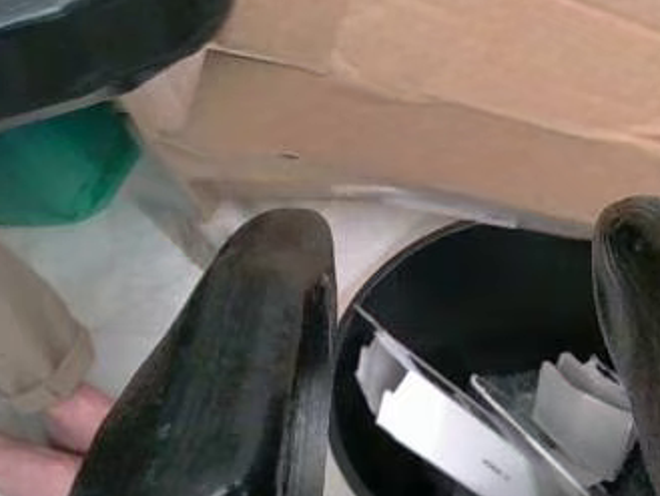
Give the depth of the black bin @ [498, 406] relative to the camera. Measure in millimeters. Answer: 683 mm
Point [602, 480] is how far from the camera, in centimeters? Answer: 68.1 cm
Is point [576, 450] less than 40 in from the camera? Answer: Yes
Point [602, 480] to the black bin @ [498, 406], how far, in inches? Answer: 4.5 in
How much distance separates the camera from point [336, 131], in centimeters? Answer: 21.0 cm
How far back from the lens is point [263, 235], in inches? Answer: 3.3 in
